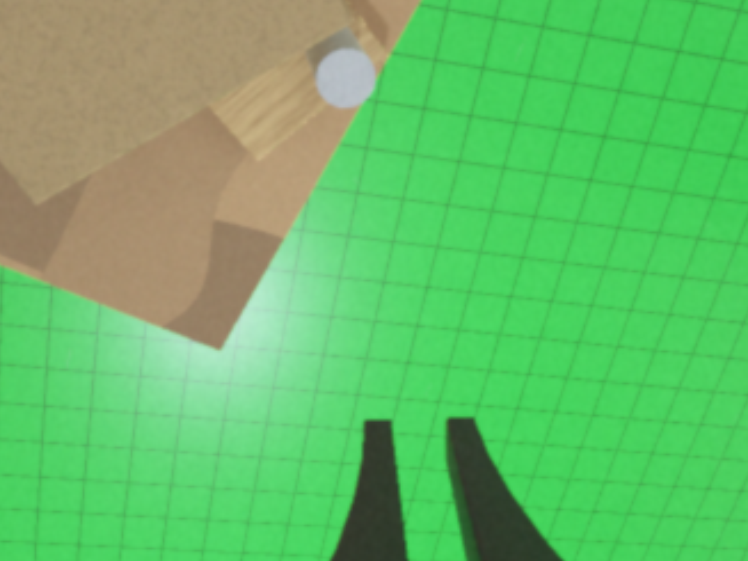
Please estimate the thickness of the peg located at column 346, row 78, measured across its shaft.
1.8 centimeters
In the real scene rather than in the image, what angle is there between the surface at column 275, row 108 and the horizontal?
0 deg
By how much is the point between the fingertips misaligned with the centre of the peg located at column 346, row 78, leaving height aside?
1.2 centimeters
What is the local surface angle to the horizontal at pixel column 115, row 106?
0 deg
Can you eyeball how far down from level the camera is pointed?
61 deg
